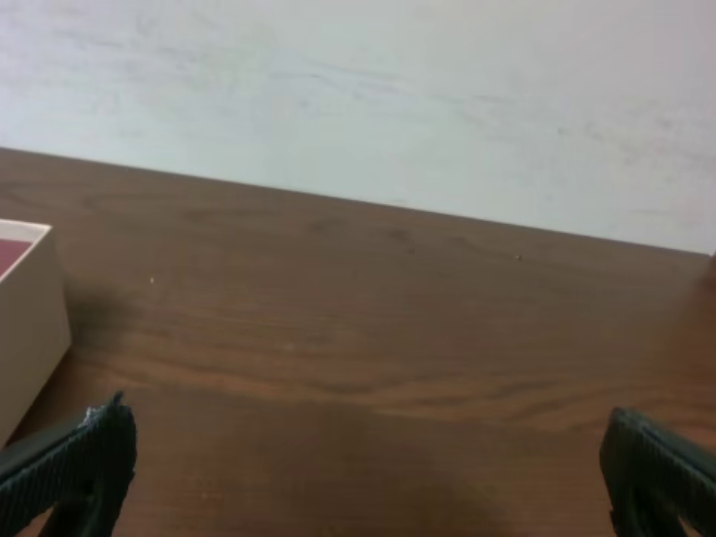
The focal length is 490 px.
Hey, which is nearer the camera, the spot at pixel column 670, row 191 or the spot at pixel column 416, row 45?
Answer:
In the comparison between the spot at pixel column 670, row 191 and the spot at pixel column 416, row 45, the closer to the camera is the spot at pixel column 416, row 45.
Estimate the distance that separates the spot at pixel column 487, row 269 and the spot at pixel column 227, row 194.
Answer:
A string stretched from the spot at pixel column 487, row 269 to the spot at pixel column 227, row 194 would measure 30.5 centimetres.
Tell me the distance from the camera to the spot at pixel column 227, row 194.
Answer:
The spot at pixel column 227, row 194 is at a depth of 56.2 centimetres.
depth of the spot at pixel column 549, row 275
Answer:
From where the picture was taken, the spot at pixel column 549, row 275 is about 52.7 centimetres away.
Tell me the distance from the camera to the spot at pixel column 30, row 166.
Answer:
The spot at pixel column 30, row 166 sits 53.7 centimetres from the camera.
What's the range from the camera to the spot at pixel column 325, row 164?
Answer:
In this image, the depth of the spot at pixel column 325, row 164 is roughly 58.6 centimetres.
